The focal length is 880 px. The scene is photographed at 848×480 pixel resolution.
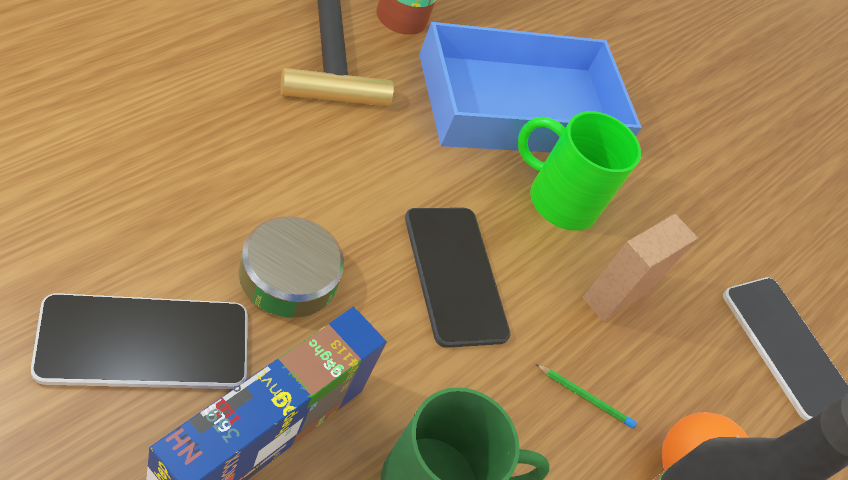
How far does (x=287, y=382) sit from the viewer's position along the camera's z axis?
0.604 meters

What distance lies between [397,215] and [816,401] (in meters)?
0.433

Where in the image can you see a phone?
(456, 277)

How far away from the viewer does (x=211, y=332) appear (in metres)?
0.697

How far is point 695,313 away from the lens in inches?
34.00

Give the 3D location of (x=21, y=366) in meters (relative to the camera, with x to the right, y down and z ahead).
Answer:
(-0.296, 0.093, 0.648)

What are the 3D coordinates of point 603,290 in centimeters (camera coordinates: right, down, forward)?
(16.5, 4.6, 80.8)

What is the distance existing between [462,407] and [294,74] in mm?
386

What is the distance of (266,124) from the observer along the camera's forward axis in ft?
2.787

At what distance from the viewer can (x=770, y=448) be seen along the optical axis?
1.622 feet

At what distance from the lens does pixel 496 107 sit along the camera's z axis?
3.120 ft

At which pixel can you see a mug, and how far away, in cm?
(574, 177), 82.7 cm

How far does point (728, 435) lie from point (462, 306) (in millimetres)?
243

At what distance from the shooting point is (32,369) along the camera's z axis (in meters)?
0.641

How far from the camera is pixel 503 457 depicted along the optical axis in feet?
2.101

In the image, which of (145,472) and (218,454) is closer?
(218,454)

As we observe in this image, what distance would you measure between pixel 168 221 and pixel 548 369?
353mm

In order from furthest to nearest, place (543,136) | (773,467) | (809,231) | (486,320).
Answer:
(809,231) > (543,136) > (486,320) > (773,467)

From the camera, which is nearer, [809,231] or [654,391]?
[654,391]
